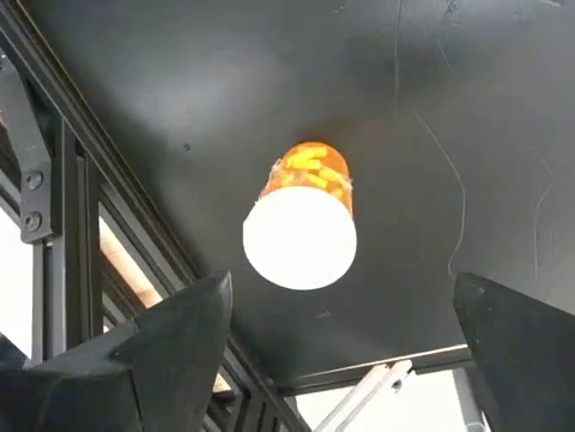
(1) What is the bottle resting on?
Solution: The bottle is on a black, scratched flat surface.
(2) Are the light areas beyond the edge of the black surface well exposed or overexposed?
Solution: Mostly overexposed
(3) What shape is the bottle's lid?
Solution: The lid is round.
(4) What depth would a depth sensor at the camera report for the orange bottle at [306, 216] in mm?
Solution: 143 mm
(5) Quick one: depth of the surface at [472, 197] in mm?
Solution: 201 mm
